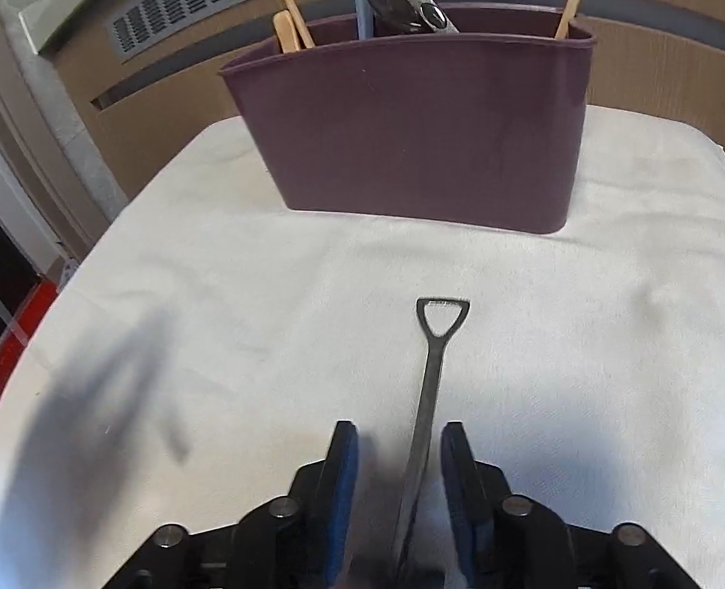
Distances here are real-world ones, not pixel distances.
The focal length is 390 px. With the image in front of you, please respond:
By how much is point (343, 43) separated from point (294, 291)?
0.407 feet

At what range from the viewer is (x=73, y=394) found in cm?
19.9

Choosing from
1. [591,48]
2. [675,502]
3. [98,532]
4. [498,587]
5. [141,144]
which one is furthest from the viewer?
[141,144]

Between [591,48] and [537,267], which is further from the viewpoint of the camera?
[537,267]

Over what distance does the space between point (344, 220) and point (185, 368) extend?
12.3 centimetres

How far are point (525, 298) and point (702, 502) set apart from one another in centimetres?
11.5

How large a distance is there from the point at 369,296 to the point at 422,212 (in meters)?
0.06

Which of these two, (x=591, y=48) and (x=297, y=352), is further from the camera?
(x=297, y=352)

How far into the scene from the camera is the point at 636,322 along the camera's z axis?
0.445 feet

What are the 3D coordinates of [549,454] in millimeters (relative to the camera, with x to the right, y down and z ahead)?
(65, 55, 115)

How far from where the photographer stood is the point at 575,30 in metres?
0.12

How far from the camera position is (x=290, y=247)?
224 mm

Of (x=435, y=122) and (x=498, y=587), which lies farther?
(x=435, y=122)

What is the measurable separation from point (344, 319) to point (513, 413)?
0.284 feet

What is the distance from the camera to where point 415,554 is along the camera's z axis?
10.6 cm

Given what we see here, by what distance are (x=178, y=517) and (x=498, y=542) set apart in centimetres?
13.4

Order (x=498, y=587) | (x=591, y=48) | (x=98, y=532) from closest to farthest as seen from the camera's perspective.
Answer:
(x=498, y=587) → (x=591, y=48) → (x=98, y=532)

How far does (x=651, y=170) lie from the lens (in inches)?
7.75

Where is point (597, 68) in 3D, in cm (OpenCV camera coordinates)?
(19.4, -20.3, 24.7)

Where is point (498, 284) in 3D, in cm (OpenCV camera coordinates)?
(6.2, -0.5, 17.0)

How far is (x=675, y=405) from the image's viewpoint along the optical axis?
0.350 feet

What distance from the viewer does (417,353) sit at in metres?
0.16

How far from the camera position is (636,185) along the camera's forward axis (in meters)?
0.19
